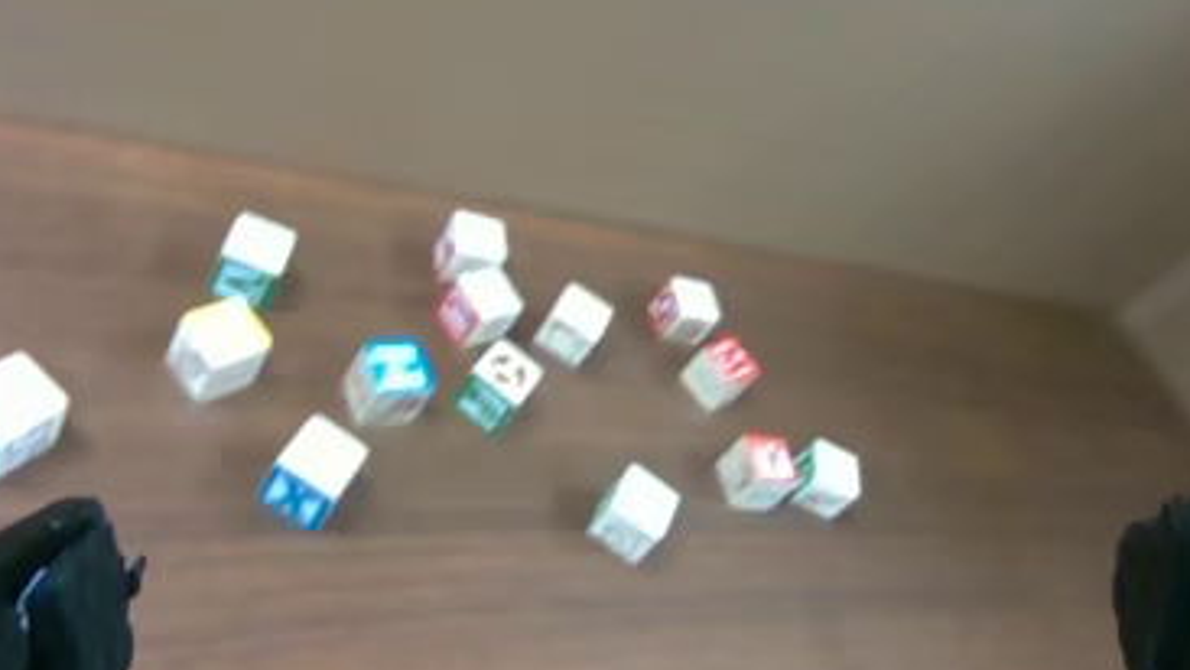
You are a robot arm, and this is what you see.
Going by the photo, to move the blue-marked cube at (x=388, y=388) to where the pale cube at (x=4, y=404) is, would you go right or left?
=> left
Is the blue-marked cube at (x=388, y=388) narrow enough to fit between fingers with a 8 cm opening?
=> yes
